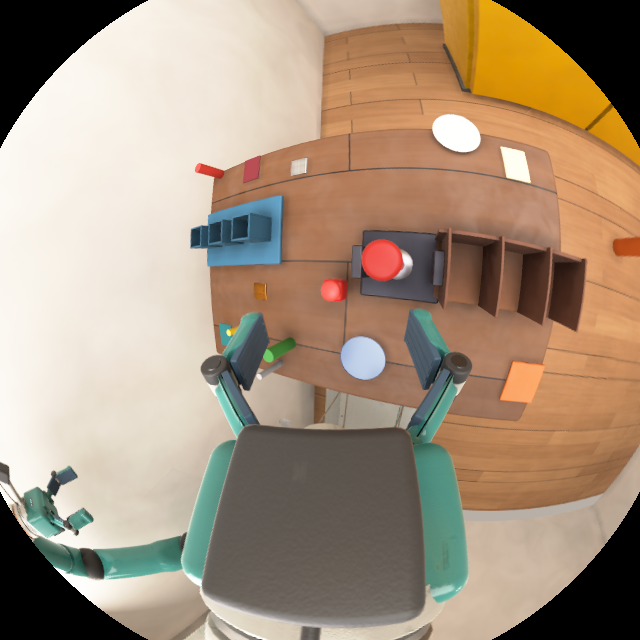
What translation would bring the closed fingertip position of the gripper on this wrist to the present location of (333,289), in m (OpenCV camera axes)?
(0.005, -0.040, 0.110)

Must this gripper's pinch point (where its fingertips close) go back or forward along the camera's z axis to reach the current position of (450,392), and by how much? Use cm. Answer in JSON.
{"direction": "back", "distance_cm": 5.5}

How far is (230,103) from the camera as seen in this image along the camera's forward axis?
1.408ft

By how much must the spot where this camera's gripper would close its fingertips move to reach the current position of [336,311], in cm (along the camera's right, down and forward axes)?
(1.3, -1.7, 16.7)

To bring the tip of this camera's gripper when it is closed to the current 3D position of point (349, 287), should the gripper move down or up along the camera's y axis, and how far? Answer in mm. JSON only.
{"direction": "up", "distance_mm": 48}

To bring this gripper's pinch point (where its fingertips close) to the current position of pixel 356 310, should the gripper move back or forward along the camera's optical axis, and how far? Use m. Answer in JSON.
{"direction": "forward", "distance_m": 0.154}

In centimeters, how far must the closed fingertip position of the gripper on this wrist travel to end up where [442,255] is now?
13.7

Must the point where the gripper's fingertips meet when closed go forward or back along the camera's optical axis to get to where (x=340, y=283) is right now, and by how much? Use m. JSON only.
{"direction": "forward", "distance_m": 0.113}

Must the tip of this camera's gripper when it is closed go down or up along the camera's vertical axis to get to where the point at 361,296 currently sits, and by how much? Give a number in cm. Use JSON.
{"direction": "up", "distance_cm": 3.6}

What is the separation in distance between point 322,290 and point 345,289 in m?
0.029

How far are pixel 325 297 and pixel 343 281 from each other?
29 millimetres

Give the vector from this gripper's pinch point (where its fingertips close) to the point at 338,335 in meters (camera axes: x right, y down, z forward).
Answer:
(0.016, 0.017, 0.174)

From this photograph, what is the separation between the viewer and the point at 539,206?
0.146 metres

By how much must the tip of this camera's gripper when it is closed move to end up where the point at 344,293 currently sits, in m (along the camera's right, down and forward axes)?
(0.019, -0.037, 0.123)

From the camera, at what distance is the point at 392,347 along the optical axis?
279 mm

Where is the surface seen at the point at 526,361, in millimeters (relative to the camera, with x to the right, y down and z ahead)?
(273, 55, 194)

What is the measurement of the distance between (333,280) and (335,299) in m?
0.023

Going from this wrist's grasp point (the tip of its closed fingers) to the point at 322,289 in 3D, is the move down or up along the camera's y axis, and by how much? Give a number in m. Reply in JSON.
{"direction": "up", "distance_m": 0.040}

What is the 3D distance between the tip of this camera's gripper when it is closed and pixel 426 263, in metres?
0.164

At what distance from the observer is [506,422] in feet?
2.757
